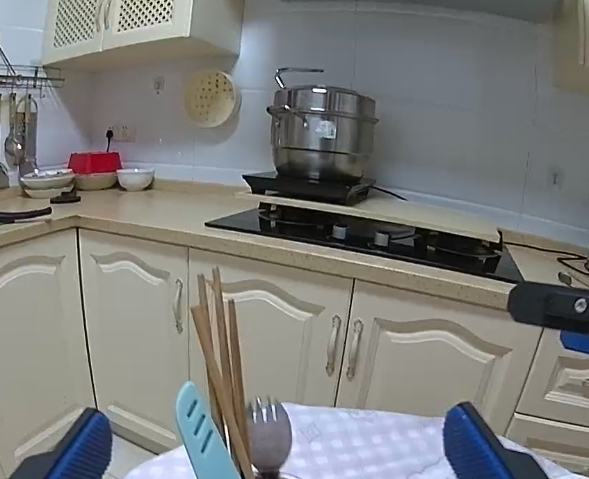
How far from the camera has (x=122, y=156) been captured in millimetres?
1742

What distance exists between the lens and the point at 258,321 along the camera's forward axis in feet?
3.171

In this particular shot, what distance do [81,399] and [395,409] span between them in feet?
3.278

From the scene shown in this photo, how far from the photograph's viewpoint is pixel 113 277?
1.112m

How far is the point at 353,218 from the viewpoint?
0.987 metres

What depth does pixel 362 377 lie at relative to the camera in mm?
896

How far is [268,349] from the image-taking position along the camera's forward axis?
97.2 centimetres

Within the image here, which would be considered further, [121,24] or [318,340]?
[121,24]

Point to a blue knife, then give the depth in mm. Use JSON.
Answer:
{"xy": [213, 467], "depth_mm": 221}

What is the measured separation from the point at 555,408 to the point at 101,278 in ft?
3.955

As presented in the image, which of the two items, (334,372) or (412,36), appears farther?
(412,36)

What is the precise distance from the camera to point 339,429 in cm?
44.9

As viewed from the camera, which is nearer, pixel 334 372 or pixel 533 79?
pixel 334 372

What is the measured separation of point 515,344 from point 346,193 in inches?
19.72

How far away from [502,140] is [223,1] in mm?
1011

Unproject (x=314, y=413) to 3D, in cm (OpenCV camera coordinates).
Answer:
(2.5, 20.3, 47.5)

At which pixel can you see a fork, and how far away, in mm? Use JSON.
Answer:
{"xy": [268, 443], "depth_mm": 247}

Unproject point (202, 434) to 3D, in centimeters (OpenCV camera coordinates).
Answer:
(-5.3, 11.2, 22.6)

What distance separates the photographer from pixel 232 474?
22.7 cm
